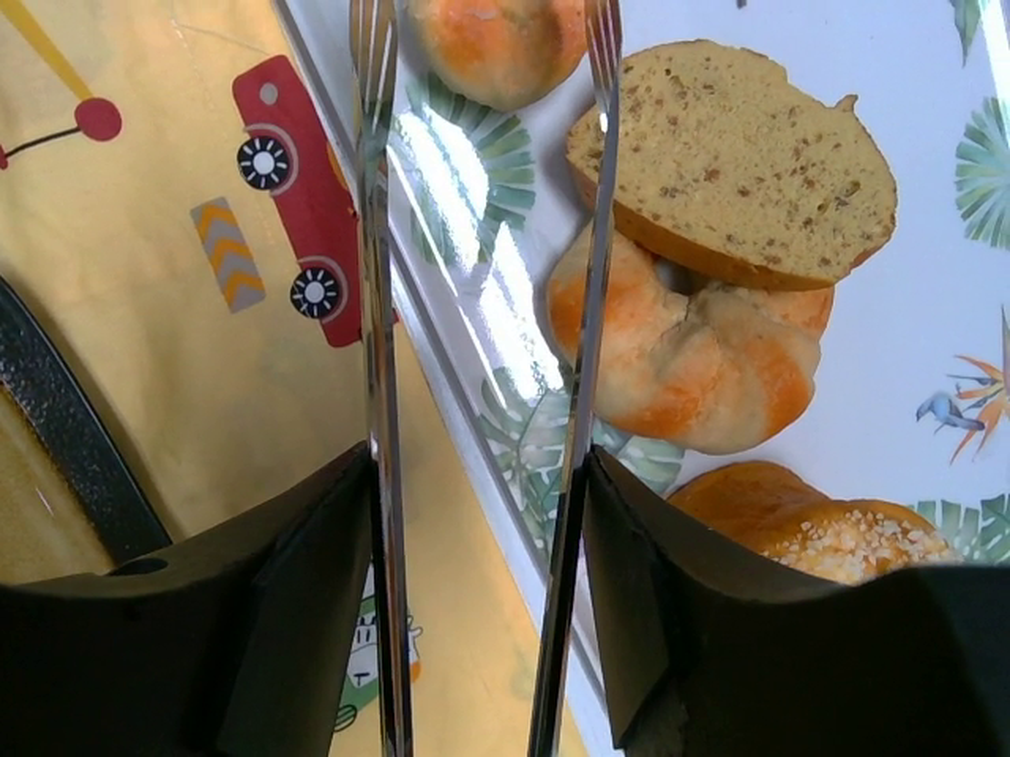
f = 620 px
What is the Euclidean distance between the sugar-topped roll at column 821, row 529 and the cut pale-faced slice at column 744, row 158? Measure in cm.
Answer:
12.9
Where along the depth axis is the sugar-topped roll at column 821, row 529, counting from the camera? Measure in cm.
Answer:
20.7
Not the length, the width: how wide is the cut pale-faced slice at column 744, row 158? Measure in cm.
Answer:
9.1
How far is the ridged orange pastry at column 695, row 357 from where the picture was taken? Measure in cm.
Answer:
21.8
